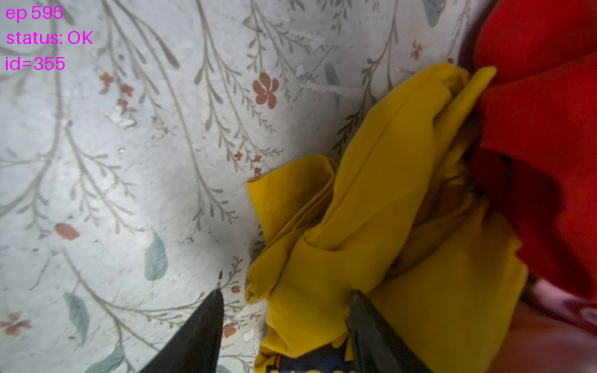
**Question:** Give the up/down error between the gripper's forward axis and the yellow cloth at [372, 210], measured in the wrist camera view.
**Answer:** up by 3.7 cm

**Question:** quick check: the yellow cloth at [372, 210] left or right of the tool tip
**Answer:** right

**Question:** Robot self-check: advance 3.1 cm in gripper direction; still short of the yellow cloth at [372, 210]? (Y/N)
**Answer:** N

